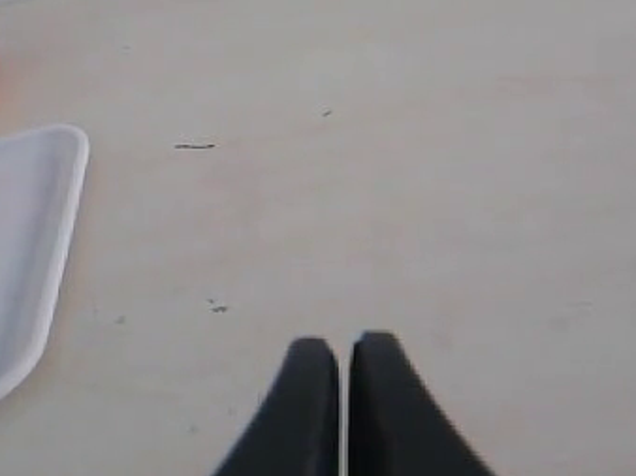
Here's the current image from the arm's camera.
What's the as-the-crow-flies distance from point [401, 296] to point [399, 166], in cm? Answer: 8.3
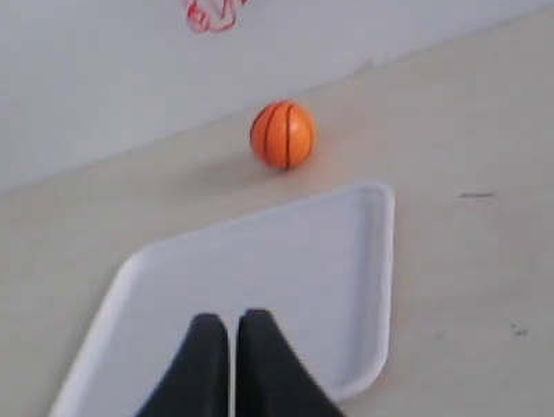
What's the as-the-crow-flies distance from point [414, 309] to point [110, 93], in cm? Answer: 50.4
